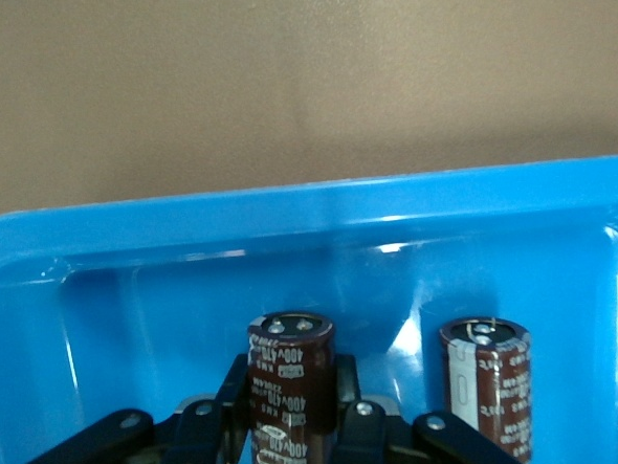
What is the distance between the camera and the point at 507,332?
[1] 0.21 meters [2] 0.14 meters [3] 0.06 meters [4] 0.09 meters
2

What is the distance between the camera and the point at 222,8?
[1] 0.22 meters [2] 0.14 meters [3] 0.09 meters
2

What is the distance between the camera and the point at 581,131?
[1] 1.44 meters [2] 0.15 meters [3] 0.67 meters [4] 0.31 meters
2

